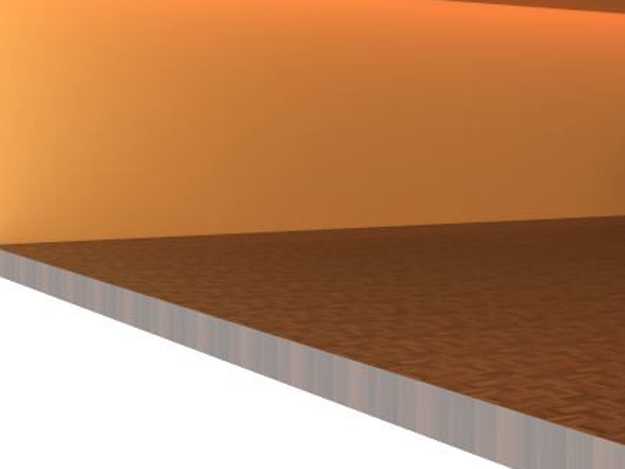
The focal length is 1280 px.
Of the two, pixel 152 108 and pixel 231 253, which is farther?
pixel 152 108

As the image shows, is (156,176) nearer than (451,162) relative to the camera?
Yes

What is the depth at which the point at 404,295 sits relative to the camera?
6.03 m

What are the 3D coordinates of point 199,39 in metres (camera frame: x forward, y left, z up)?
(8.95, 0.78, 1.36)

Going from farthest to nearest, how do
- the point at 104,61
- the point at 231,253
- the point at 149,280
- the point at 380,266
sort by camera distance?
1. the point at 104,61
2. the point at 231,253
3. the point at 380,266
4. the point at 149,280

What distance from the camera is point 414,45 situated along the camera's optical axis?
9.81 m

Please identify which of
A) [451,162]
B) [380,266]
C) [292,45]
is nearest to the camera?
[380,266]

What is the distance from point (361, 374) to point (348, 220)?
17.4ft

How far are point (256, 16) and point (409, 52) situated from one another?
4.36 ft

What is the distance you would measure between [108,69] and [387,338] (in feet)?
14.4

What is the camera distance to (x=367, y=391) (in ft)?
14.3

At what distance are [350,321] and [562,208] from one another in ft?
18.9

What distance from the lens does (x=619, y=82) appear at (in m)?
10.9

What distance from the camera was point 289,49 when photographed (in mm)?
9293

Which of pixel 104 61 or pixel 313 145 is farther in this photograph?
pixel 313 145

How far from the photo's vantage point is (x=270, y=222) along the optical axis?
30.6 ft

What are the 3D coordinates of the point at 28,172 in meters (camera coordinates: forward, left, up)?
(8.46, 1.82, 0.41)

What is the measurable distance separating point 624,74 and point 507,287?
5201 mm

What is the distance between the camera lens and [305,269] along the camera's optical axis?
707 centimetres

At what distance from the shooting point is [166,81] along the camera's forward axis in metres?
8.86

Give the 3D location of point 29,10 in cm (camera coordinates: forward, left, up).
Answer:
(836, 181, 144)

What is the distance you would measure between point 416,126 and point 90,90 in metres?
2.60

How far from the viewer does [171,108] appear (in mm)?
8890
